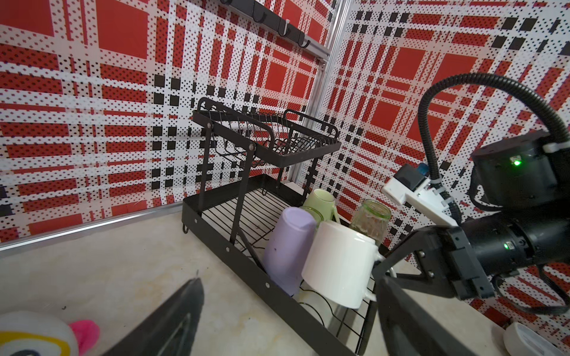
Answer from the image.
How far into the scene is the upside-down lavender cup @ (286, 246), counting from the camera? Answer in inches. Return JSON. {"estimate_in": 12.4}
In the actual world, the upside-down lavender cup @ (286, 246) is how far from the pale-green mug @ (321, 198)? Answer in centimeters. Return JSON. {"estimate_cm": 18.7}
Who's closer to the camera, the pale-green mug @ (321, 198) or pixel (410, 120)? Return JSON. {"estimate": "pale-green mug @ (321, 198)"}
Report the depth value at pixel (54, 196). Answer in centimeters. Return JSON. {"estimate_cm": 37.0}
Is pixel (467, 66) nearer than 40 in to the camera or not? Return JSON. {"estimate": true}
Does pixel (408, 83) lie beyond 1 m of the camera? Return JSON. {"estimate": false}
